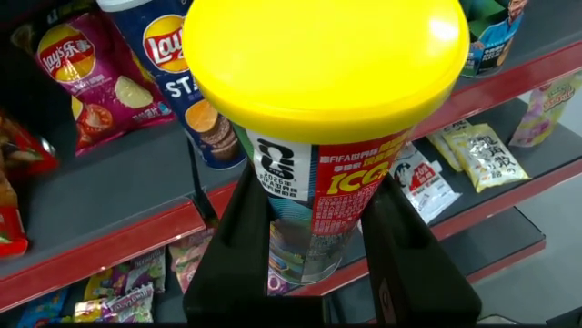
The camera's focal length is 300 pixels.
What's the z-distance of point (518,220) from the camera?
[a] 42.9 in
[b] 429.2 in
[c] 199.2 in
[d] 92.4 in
[a]
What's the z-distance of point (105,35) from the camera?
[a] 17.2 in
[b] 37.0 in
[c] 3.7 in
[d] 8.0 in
[a]
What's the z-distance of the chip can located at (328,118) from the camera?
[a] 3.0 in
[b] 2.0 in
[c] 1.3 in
[b]
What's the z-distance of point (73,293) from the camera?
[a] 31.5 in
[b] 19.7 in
[a]
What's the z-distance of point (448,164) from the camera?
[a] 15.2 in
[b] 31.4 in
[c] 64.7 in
[b]
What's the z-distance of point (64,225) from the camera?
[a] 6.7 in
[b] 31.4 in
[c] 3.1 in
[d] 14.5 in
[d]
